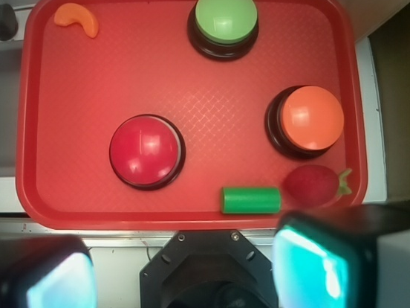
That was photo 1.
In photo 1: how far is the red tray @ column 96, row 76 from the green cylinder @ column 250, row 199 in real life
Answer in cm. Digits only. 23.0
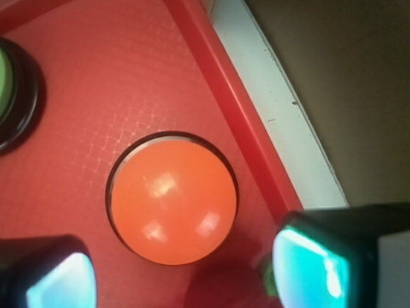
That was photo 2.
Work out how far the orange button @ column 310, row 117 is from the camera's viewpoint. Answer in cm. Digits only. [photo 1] 26.8
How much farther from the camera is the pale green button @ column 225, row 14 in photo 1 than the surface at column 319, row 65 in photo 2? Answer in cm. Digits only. 11.0
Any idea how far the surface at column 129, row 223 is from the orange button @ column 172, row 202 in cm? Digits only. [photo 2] 2.7
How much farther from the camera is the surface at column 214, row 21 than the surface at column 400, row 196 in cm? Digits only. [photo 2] 4.3
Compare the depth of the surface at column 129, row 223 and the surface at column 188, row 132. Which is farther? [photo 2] surface at column 188, row 132
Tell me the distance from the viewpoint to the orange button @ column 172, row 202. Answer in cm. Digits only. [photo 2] 13.3
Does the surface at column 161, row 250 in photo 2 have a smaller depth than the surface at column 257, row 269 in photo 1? Yes.
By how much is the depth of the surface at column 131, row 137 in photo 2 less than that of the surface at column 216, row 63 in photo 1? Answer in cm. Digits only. 13.4
